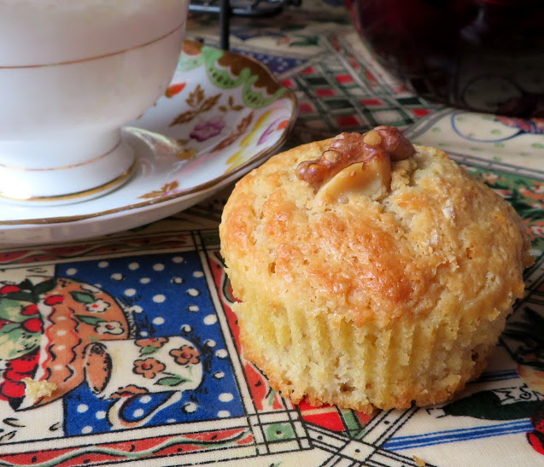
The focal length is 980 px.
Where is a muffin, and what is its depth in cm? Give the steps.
Position in the image: (371, 270)
Edge pixels: (222, 244), (519, 295)
Size in pixels = √((519 − 222)² + (295 − 244)²) = 301 px
Actual size ≈ 7.0 cm
Depth = focal length × actual size ÷ size in pixels = 980 × 7.0 ÷ 301 = 22.8 cm
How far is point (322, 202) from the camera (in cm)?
23.3
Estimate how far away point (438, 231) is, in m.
0.226
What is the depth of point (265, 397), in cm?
23.5
